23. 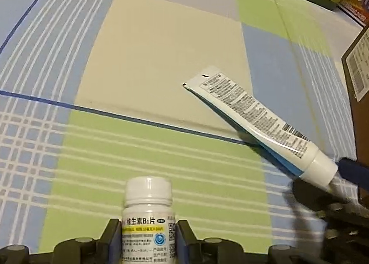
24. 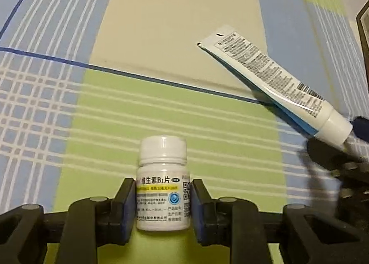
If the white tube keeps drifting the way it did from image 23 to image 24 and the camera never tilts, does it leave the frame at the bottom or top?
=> top
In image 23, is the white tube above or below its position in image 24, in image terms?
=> below
